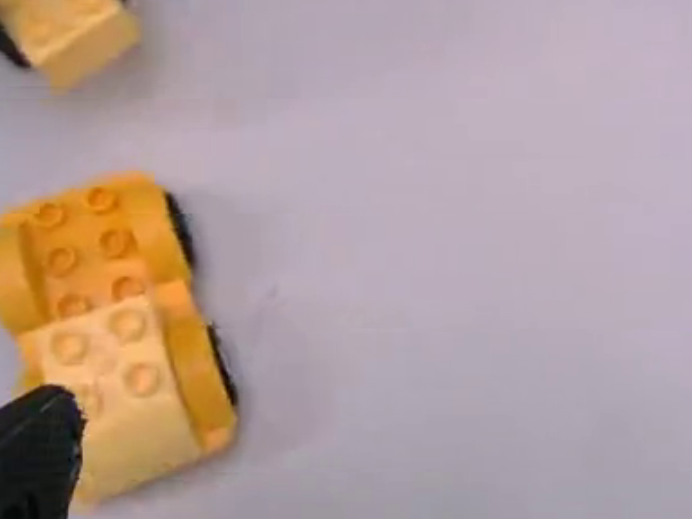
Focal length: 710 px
- If objects in the photo were listed from top to bottom, which of the yellow block at x=63, y=17 or the yellow car at x=87, y=268 would come earlier? Format: JSON
- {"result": "the yellow block"}
- On which side of the yellow block at x=63, y=17, left or right as the camera sees it, should a brace go so it doesn't tip when the gripper pushes it sideways? Format: JSON
- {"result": "left"}
